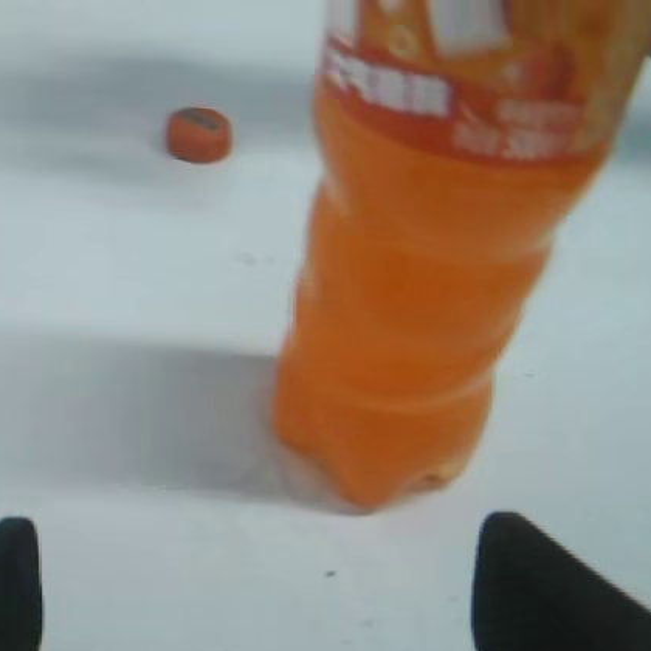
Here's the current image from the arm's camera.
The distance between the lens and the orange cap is three hundred thirty-three millimetres.
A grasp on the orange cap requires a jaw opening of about twenty-nine millimetres.
